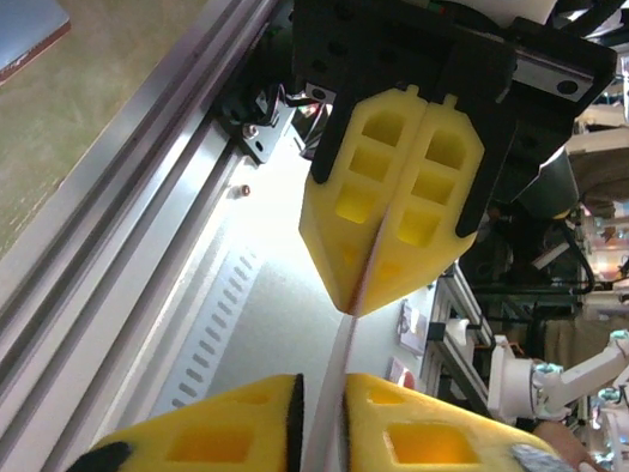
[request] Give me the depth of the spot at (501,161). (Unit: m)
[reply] 0.131
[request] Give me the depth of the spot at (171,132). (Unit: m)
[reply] 0.339
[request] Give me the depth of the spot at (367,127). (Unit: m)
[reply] 0.137
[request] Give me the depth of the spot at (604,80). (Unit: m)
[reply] 0.142
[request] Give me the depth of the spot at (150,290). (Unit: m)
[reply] 0.317
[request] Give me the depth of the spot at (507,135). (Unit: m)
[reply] 0.132
